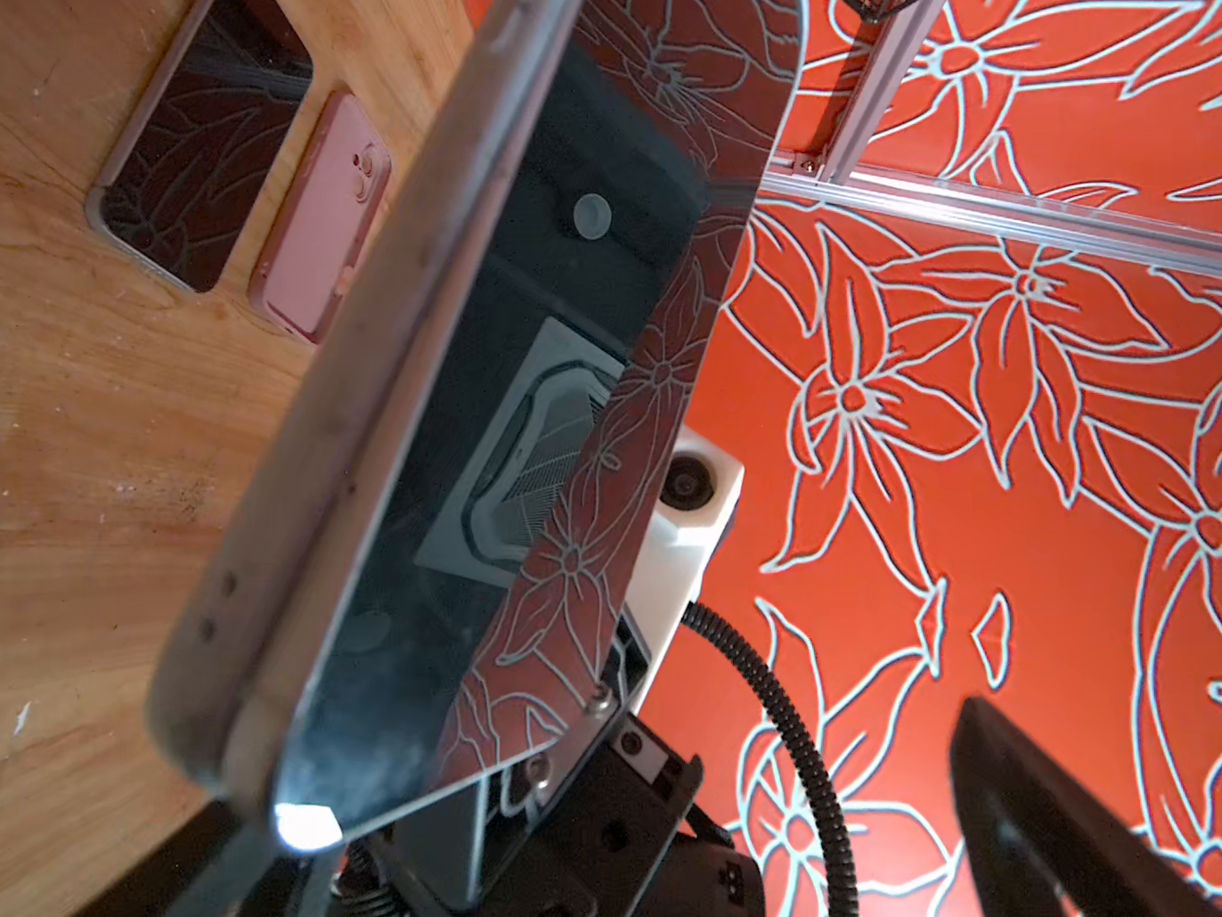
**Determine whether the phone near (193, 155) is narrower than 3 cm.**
No

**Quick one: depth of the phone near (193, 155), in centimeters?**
It's 28.6 cm away.

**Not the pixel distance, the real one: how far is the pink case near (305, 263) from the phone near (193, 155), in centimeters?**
approx 10.5 cm

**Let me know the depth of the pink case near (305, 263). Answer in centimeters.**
Roughly 38.8 cm.

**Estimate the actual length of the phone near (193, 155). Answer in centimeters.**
It's 14.7 cm long.

